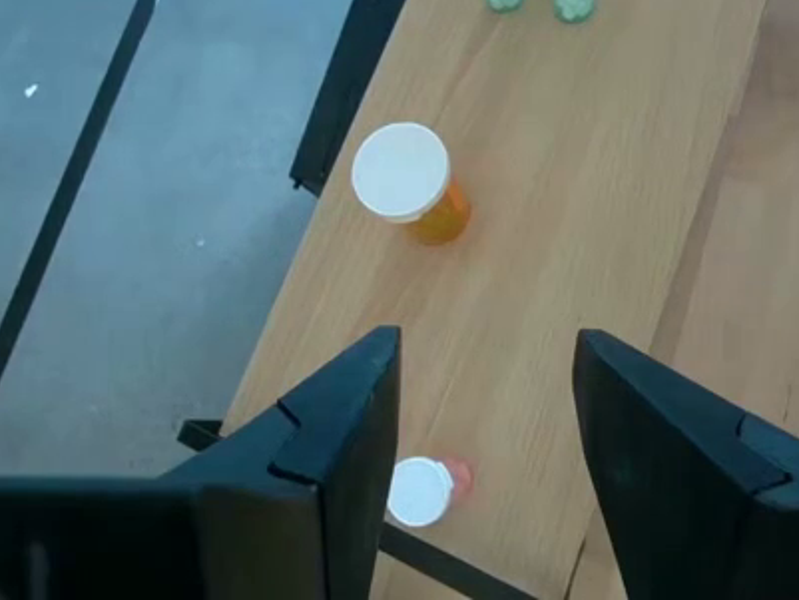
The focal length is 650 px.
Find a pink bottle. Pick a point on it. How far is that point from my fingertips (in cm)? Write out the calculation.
Where the fingertips would meet: pixel (491, 360), depth ≈ 11.0 cm
Pink bottle: pixel (425, 491), depth ≈ 26.2 cm
Forward = object depth − fingertip depth = 26.2 − 11.0 = 15.2 cm
Right of the fingertips ≈ -1.2 cm
Down from the fingertips ≈ 8.0 cm
Distance = √(forward² + right² + down²) = √(15.2² + (-1.2)² + 8.0²) = 17.2 cm
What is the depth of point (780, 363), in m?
0.42
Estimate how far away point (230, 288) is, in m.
1.38
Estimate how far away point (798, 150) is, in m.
0.45
